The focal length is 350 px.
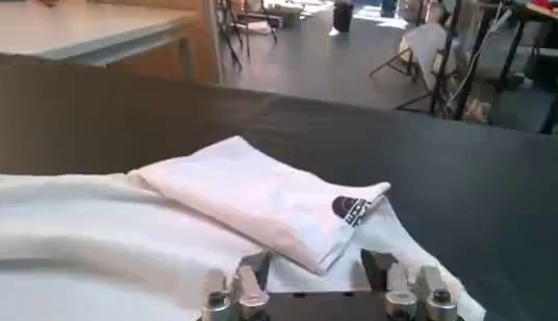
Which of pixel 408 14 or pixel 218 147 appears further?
pixel 408 14

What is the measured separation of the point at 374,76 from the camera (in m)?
3.209

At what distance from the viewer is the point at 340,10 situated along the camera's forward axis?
4.839m

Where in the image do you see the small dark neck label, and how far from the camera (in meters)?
[351,207], 0.241 meters

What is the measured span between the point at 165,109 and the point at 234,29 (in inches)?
166.88

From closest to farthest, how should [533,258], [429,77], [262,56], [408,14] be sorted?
[533,258] < [429,77] < [262,56] < [408,14]

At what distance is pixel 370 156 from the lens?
1.159 feet

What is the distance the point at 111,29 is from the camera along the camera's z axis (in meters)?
0.899

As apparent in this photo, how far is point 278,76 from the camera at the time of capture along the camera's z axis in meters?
3.199

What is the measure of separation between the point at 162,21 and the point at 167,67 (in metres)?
0.225

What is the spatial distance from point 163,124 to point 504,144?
1.301 feet

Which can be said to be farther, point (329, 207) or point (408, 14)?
point (408, 14)

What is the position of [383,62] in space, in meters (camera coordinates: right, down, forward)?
(1.111, -1.036, 3.625)

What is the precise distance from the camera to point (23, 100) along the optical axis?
0.483 m

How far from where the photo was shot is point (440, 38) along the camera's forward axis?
289.0 cm

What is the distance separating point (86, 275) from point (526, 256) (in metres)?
0.300

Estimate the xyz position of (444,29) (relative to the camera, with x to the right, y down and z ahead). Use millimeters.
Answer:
(1444, -1138, 2961)

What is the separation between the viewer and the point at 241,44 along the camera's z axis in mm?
4157
